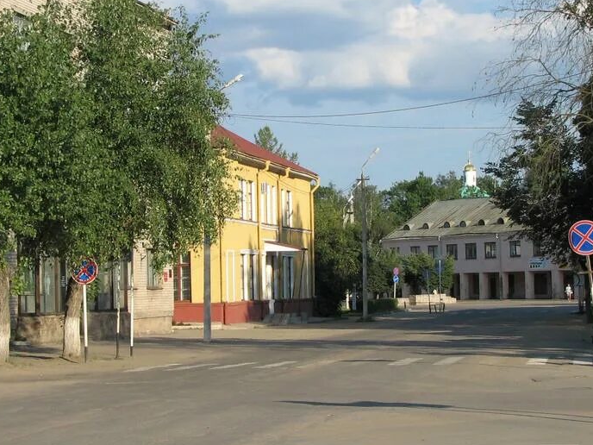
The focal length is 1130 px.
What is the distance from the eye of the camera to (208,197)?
1117 inches

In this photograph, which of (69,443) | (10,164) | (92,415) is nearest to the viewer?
(69,443)

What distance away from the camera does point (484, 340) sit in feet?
118

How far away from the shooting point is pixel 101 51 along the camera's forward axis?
1013 inches

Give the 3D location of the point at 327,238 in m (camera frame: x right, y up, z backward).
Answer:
(1.84, -0.96, -68.17)

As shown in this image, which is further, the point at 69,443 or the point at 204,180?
the point at 204,180

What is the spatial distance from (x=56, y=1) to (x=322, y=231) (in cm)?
4372

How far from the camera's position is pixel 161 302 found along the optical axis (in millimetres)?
44164

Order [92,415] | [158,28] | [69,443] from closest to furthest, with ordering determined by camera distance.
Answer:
[69,443] < [92,415] < [158,28]

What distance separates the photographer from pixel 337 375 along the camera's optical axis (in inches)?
861

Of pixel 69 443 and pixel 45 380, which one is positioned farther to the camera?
pixel 45 380

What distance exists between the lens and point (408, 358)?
1057 inches

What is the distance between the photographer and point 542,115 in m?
25.1

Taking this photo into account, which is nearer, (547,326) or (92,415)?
(92,415)

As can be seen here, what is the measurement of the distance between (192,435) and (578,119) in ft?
49.9

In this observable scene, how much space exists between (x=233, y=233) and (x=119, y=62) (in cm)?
2673

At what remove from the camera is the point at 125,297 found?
4119 cm

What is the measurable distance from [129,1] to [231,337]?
17.2 meters

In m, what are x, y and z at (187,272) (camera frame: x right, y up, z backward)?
(-4.91, -2.27, -50.97)

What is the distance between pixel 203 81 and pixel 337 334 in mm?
17983

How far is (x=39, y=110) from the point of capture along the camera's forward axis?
2278 cm

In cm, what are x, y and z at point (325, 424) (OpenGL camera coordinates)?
(35, -248, -1394)

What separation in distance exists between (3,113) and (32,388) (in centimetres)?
559
